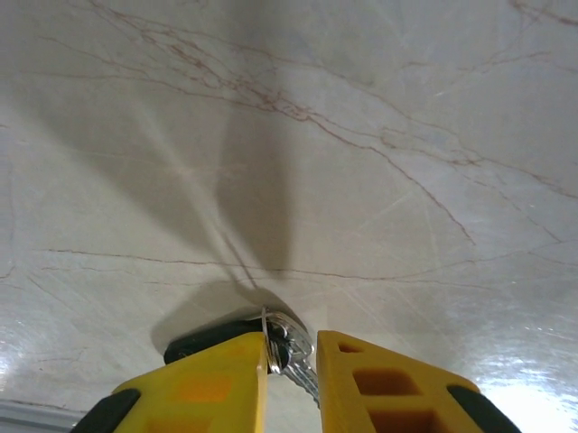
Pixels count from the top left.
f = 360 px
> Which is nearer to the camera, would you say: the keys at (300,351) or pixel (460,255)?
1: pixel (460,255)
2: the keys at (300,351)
1
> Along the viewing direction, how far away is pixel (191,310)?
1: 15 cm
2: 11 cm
2
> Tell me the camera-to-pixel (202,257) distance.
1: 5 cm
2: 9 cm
2
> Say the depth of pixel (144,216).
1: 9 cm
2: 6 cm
1
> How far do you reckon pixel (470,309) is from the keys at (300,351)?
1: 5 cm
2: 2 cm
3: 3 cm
1
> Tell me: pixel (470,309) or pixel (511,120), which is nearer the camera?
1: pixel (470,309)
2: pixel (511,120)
2
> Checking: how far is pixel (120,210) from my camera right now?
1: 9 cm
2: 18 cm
1
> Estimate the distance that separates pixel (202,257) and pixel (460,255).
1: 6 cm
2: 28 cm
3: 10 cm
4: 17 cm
1
